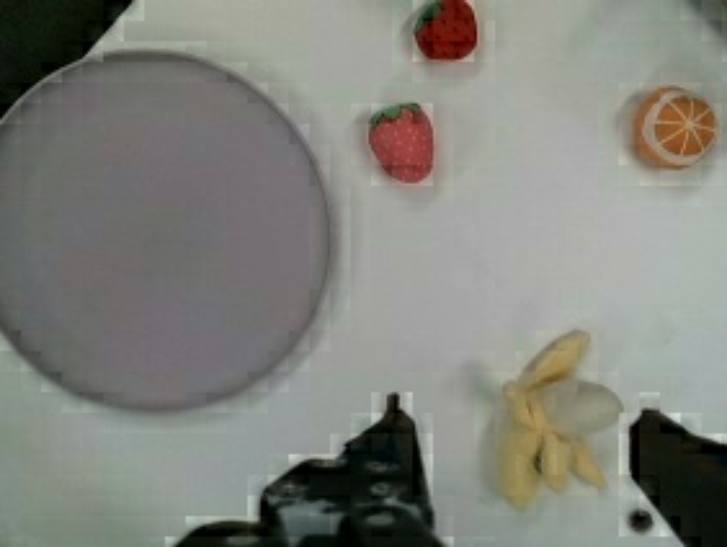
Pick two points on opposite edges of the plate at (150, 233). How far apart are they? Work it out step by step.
Physical size ≈ 25.1 cm
Opposite edges: (150, 52), (150, 408)
Apparent size = 408 − 52 = 356 px
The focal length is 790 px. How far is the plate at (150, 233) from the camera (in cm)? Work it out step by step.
Distance = focal length × physical size / apparent size = 790 × 25.1 / 356 = 55.7 cm
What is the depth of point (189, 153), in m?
0.568
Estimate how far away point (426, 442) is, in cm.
57.9
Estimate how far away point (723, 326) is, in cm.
59.3
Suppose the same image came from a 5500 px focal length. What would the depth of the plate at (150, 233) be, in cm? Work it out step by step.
Distance = focal length × physical size / apparent size = 5500 × 25.1 / 356 = 387.8 cm
